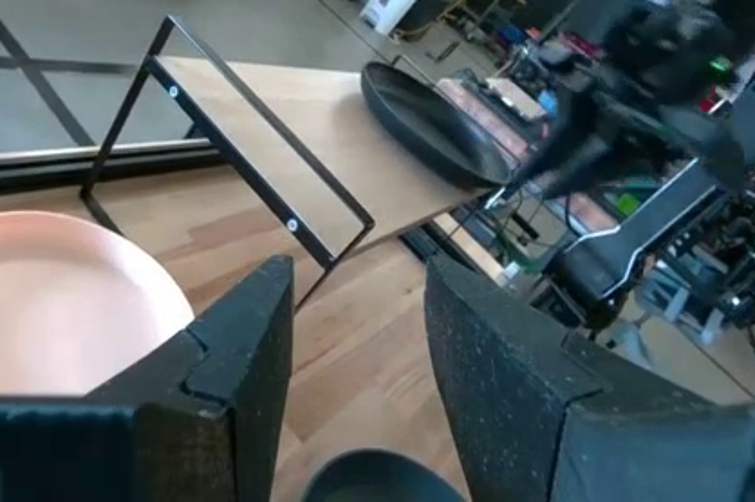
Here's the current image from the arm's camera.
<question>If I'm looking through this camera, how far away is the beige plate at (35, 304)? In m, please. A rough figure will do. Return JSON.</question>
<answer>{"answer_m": 0.38}</answer>
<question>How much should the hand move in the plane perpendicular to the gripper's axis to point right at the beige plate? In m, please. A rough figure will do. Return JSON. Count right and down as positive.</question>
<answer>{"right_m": -0.20, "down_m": 0.15}</answer>
